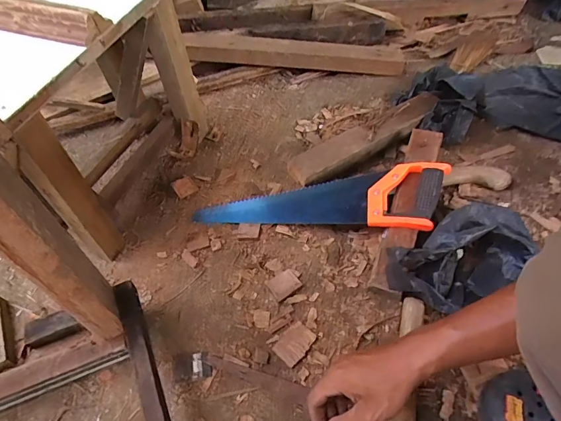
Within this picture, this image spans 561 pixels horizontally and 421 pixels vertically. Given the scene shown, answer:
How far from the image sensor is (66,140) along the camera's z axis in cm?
82.6

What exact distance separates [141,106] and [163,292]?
368 mm

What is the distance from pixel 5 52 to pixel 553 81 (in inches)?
39.24

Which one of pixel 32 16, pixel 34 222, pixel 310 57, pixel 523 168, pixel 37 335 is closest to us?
pixel 34 222

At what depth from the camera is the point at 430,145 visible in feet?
2.196

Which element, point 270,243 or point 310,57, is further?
point 310,57

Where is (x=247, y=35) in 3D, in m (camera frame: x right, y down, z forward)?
(-0.078, -0.409, 0.897)

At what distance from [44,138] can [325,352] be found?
0.457 meters

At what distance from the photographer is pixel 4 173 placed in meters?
0.315

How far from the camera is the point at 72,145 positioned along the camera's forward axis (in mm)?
820

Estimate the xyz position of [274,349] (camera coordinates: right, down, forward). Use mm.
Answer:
(-9, 200, 553)

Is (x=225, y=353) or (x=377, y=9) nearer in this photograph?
(x=225, y=353)

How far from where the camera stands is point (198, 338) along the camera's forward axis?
0.565 metres

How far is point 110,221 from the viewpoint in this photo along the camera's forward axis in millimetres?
608

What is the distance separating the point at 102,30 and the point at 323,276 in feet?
1.533

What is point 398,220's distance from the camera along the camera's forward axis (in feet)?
2.006

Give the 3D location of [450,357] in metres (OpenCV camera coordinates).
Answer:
(0.165, 0.142, 0.372)

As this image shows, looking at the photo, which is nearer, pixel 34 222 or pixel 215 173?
pixel 34 222

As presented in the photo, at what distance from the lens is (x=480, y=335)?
0.368 m

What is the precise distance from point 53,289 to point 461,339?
41.3 cm

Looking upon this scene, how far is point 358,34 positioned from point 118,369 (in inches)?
33.31

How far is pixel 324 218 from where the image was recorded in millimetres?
639

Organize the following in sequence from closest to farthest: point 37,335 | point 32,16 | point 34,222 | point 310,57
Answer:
1. point 34,222
2. point 32,16
3. point 37,335
4. point 310,57
